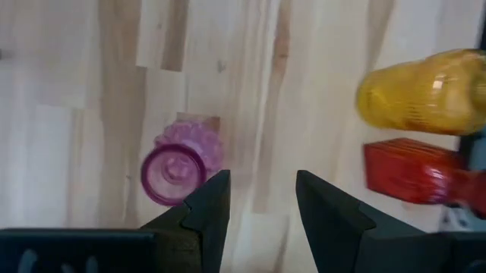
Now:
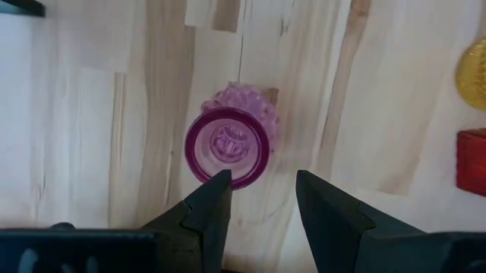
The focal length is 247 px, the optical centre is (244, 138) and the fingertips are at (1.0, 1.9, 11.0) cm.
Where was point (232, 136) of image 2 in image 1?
[179, 163]
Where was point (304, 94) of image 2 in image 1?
[242, 120]
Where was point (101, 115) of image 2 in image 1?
[59, 148]
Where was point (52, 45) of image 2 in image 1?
[11, 84]
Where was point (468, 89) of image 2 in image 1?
[365, 112]
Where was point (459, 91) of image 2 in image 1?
[360, 114]
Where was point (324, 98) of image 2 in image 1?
[259, 122]
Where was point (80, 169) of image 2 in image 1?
[37, 198]
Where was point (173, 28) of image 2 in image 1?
[126, 68]
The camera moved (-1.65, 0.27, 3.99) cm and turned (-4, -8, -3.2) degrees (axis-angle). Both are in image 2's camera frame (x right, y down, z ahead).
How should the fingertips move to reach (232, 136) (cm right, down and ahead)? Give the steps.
Match in image 1: (179, 163)
Lens distortion: small
With the camera's turn undone = (179, 163) rotated by (4, 8, 3.2) degrees = (214, 143)
Disparity in x = 214 - 232 = -18 px
Pixels from centre = 214 - 244 = -30 px
Depth = (focal length · move right - pixels from centre · move ahead) / disparity = (247 · (-1.65) - (-30) · 3.99) / (-18) = (-407.55 - (-119.7)) / (-18) = -287.85 / (-18) = 16.0 cm
Right of the camera = (x - centre x) · depth / focal length = (232 - 244) · 16.0 / 247 = -0.8 cm
Down from the camera = (y - centre y) · depth / focal length = (136 - 138) · 16.0 / 247 = -0.1 cm
Offset = (right, down, depth) - fingertips = (-0.8, -0.1, 16.0) - (1.0, 1.9, 11.0) = (-1.8, -2.0, 5.0) cm
Would the fingertips close on that exact spot? no
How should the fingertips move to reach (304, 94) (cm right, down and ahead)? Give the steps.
Match in image 1: (242, 120)
Lens distortion: small
With the camera's turn undone = (242, 120) rotated by (4, 8, 3.2) degrees = (278, 103)
Disparity in x = 278 - 304 = -26 px
Pixels from centre = 278 - 244 = 34 px
Depth = (focal length · move right - pixels from centre · move ahead) / disparity = (247 · (-1.65) - 34 · 3.99) / (-26) = (-407.55 - 135.66) / (-26) = -543.21 / (-26) = 20.9 cm
Right of the camera = (x - centre x) · depth / focal length = (304 - 244) · 20.9 / 247 = 5.1 cm
Down from the camera = (y - centre y) · depth / focal length = (94 - 138) · 20.9 / 247 = -3.7 cm
Offset = (right, down, depth) - fingertips = (5.1, -3.7, 20.9) - (1.0, 1.9, 11.0) = (4.1, -5.6, 9.9) cm
Would the fingertips close on that exact spot? no
